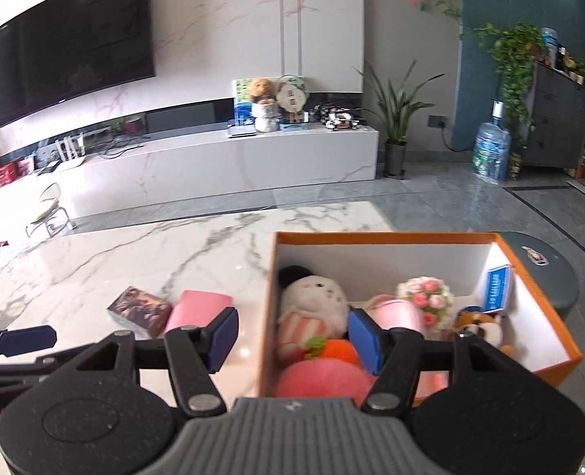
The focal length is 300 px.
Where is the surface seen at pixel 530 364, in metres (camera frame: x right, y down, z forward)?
(0.264, 0.140, 0.239)

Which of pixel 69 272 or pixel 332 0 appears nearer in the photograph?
pixel 69 272

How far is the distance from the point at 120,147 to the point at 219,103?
646mm

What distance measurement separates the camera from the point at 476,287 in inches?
15.09

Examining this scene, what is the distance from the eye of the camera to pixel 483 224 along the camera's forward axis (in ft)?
4.398

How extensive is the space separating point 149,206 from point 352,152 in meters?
1.163

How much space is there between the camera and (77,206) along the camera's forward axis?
4.770 ft

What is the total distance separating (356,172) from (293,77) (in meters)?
0.659

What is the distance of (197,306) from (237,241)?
185 millimetres

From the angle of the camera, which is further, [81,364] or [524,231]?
[524,231]

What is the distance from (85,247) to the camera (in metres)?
0.529

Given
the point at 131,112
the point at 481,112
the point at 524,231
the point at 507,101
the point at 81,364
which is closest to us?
the point at 81,364

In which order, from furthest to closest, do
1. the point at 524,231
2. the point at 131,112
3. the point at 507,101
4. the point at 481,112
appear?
the point at 481,112
the point at 507,101
the point at 131,112
the point at 524,231

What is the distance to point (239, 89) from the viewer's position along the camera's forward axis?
5.049 ft

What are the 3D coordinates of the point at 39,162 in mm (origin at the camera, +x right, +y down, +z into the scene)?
(-1675, -506, 1453)

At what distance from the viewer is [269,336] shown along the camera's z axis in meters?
0.248

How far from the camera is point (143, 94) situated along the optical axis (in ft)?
4.767

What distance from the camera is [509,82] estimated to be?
1.637 m

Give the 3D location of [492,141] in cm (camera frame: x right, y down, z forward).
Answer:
(135.5, -65.6, 167.5)

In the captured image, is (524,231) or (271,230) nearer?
(271,230)

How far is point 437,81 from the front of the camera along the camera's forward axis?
5.662 ft

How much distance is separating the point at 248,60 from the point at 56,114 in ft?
4.080

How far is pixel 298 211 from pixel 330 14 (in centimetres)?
145.6
